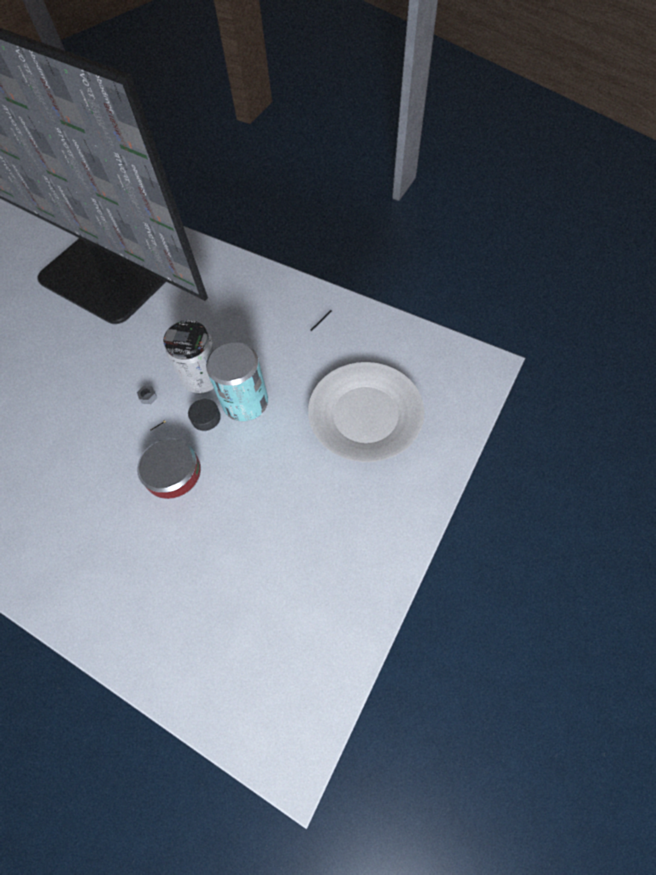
Between the monitor located at x=90, y=179 and the spot at pixel x=456, y=713, the more distant from the lens is the spot at pixel x=456, y=713.
The depth of the spot at pixel x=463, y=804 exceeds that of the plate located at x=366, y=412 by 53.1 centimetres.
In this image, the spot at pixel x=181, y=173 is behind the can located at x=237, y=381 by roughly 186.1 centimetres.
The range from the camera to the nut located at x=145, y=391 is 82.4 centimetres.
The depth of the spot at pixel x=108, y=78 is 53.7 centimetres.
The picture puts the spot at pixel x=332, y=419 at a depth of 78.8 centimetres.
The scene depth at the spot at pixel x=406, y=501 is 72.7 centimetres.
The camera sees the spot at pixel x=19, y=214 at a depth of 104.6 centimetres.
